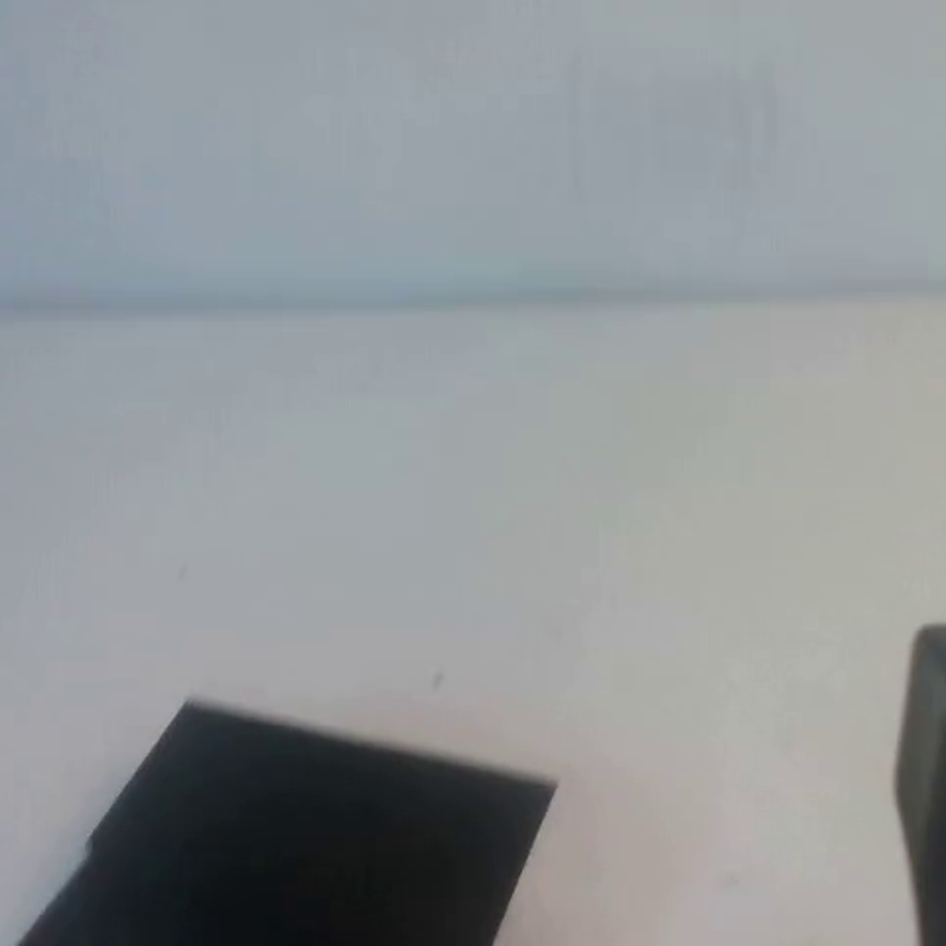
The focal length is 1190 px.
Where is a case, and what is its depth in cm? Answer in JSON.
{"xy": [314, 830], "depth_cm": 44.2}
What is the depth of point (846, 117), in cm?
68.5
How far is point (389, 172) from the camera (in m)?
0.745
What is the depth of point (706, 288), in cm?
77.1
